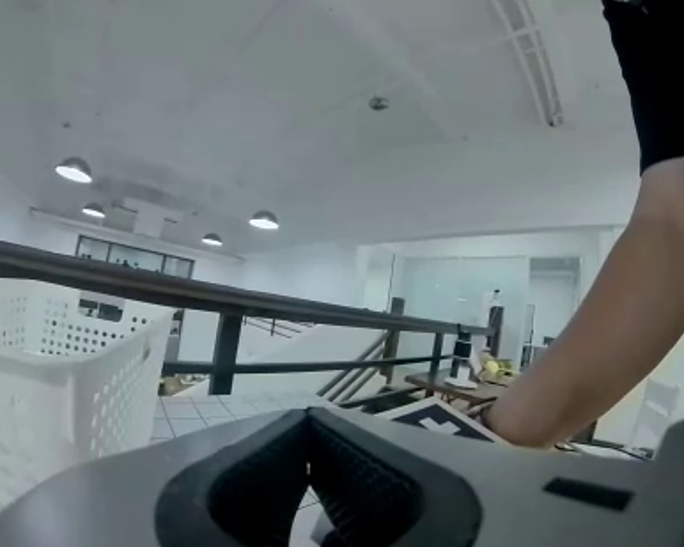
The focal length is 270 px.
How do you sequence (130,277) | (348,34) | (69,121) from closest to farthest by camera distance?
1. (130,277)
2. (348,34)
3. (69,121)

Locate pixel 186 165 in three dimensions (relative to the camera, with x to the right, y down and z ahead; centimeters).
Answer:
(-286.7, -207.5, 430.7)

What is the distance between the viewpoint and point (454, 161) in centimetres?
339.9

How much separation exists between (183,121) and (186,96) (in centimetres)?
53.2

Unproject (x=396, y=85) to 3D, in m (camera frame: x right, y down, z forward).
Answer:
(0.682, -2.152, 2.741)

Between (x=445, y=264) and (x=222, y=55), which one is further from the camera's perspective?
(x=445, y=264)

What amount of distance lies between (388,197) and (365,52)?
6.838 feet

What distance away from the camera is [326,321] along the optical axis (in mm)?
933

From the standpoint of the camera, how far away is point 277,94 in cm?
295.3

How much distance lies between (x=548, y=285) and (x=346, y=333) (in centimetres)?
455.2

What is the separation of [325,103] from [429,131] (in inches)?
57.22

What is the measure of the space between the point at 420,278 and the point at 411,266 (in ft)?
1.14

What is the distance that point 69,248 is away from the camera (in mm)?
4596

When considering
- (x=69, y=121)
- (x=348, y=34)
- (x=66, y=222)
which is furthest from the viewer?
(x=66, y=222)

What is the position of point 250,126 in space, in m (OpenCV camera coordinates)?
(-1.286, -2.185, 3.485)

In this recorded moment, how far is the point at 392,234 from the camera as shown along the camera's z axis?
3.99 meters

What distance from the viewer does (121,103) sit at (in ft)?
8.90

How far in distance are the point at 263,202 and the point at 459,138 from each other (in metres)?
4.08

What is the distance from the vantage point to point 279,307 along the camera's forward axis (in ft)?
2.58

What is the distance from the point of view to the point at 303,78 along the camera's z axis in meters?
2.72

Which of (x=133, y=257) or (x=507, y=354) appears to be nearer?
(x=507, y=354)

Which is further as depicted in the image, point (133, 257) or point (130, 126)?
point (133, 257)

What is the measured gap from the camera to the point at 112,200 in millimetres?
4841
